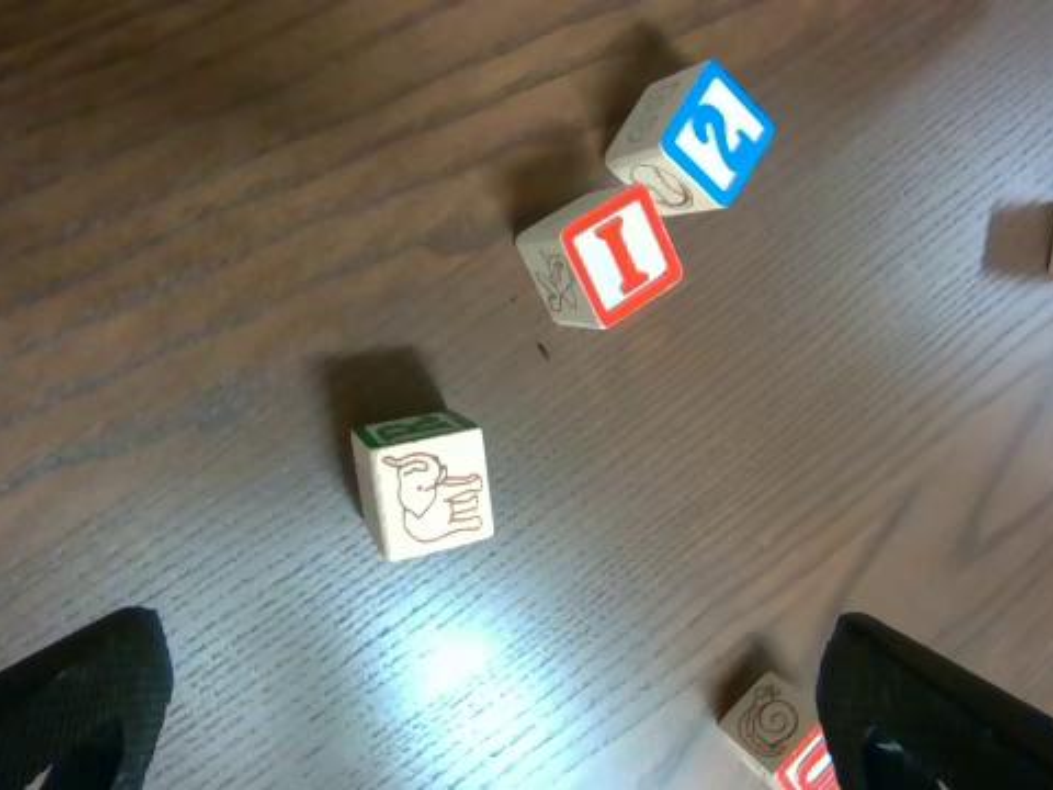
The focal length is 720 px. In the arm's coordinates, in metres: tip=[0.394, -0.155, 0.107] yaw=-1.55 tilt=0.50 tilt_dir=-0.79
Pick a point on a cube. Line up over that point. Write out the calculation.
Cube: pixel (597, 251)
Going straight down, the gripper lands at: (333, 468)
Offset right in the image ≈ 0.064 m
Offset up in the image ≈ 0.060 m
Image right, in the arm's axes = (cos(yaw), sin(yaw)) = (cos(-1.55), sin(-1.55)) = (0.021, -1.000)
Image up, in the arm's axes = (-sin(yaw), cos(yaw)) = (1.000, 0.021)
Move = offset right · image right + offset up · image up = 0.064 · (0.021, -1.000) + 0.060 · (1.000, 0.021) = (0.061, -0.063) m
New position = tip + move = (0.394, -0.155) + (0.061, -0.063) = (0.455, -0.218) m
Distance to move = √(0.061² + (-0.063)²) = 0.088 m
Lined up before the move (within 0.02 m)? 0.088 ≥ 0.02, so no
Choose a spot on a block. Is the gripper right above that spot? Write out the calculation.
Block: pixel (694, 139)
Going straight down, the gripper lands at: (333, 468)
Offset right in the image ≈ 0.092 m
Offset up in the image ≈ 0.091 m
Image right, in the arm's axes = (cos(yaw), sin(yaw)) = (cos(-1.55), sin(-1.55)) = (0.021, -1.000)
Image up, in the arm's axes = (-sin(yaw), cos(yaw)) = (1.000, 0.021)
Move = offset right · image right + offset up · image up = 0.092 · (0.021, -1.000) + 0.091 · (1.000, 0.021) = (0.093, -0.090) m
New position = tip + move = (0.394, -0.155) + (0.093, -0.090) = (0.487, -0.245) m
Distance to move = √(0.093² + (-0.090)²) = 0.129 m
Lined up (within 0.02 m)? 0.129 ≥ 0.02, so no
